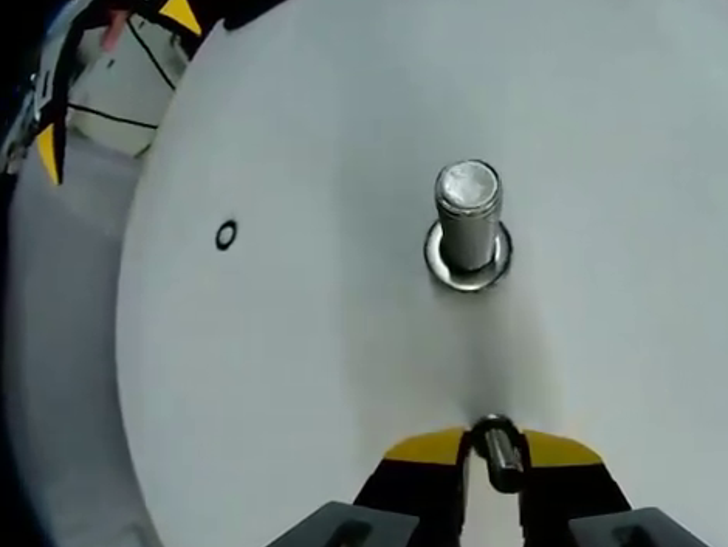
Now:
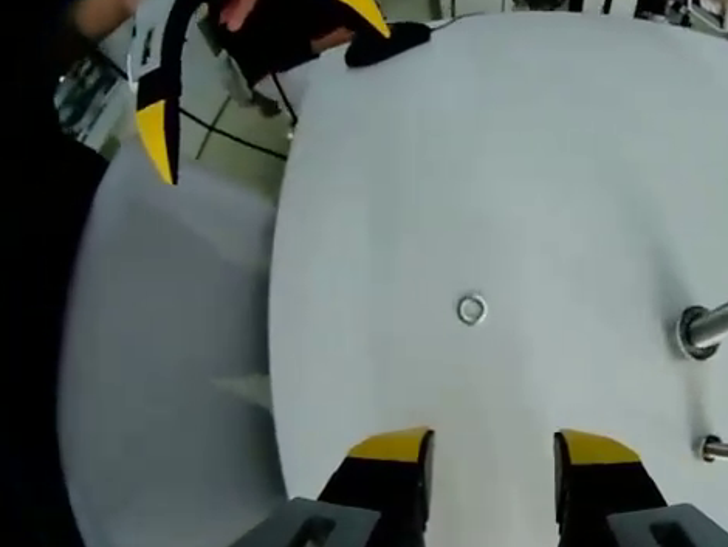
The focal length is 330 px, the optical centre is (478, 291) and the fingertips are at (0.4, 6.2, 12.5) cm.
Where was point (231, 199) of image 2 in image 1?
[118, 179]
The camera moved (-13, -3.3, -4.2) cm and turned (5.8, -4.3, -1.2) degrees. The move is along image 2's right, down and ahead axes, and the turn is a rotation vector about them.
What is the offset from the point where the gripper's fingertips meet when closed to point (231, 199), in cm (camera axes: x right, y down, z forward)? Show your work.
Same point in image 1: (118, 179)
Lens distortion: too large to triangulate
Estimated depth ≈ 20.9 cm
Right of the camera ≈ -20.5 cm
Down from the camera ≈ -7.6 cm
From the fingertips = (right, down, depth) − fingertips = (-20.5, -7.6, 20.9) − (0.4, 6.2, 12.5) = (-20.9, -13.8, 8.4) cm
Between the fingers? no
